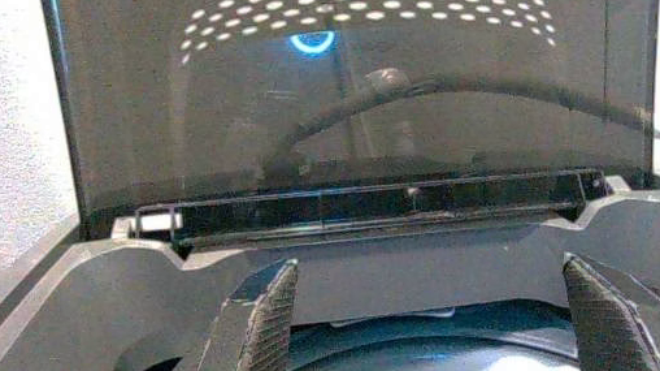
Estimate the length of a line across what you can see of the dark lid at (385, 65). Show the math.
True span ≈ 41.9 cm
Edges: (56, 65), (652, 65)
Span in the image = 652 - 56 = 596 px
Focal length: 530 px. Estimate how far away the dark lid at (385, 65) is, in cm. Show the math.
Distance from the camera = focal length * true span / span in the image = 530 * 41.9 / 596 = 37.3 cm
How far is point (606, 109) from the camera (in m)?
0.399
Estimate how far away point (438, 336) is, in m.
0.450
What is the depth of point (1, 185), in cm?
51.0
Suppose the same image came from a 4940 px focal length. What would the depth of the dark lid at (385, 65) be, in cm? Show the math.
Distance from the camera = focal length * true span / span in the image = 4940 * 41.9 / 596 = 347.3 cm
